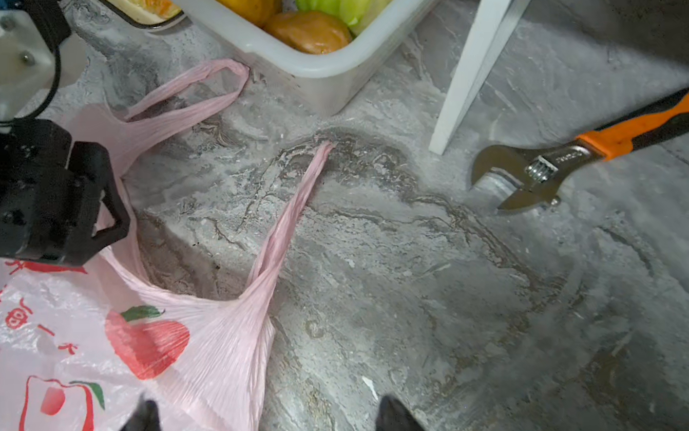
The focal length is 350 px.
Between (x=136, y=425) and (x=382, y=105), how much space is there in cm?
28.9

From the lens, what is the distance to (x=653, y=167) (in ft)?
0.973

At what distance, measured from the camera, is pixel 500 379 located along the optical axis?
0.247 m

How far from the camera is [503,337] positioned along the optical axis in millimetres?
256

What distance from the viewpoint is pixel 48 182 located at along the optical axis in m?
0.142

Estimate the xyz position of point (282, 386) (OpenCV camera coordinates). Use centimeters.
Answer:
(-4.6, 11.4, 23.9)

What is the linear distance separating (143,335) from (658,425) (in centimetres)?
31.6

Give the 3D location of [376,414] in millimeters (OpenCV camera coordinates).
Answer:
(18, 124, 236)

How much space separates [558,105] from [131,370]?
36.8 cm

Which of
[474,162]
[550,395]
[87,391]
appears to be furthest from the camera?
[474,162]

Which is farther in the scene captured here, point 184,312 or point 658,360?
point 658,360

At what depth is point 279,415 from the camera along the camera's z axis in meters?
0.232

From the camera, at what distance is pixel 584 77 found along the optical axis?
12.67 inches

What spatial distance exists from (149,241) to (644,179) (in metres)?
0.375

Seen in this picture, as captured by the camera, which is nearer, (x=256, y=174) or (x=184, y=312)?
(x=184, y=312)

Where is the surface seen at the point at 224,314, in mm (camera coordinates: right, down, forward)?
(-82, 63, 220)

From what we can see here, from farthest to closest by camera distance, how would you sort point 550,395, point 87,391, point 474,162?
point 474,162
point 550,395
point 87,391

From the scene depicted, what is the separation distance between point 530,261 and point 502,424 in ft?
0.334

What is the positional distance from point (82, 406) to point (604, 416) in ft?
1.082

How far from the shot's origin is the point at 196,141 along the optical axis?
0.303m

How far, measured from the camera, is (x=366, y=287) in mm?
263

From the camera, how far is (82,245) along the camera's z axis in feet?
0.520

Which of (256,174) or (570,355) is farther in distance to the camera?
(256,174)
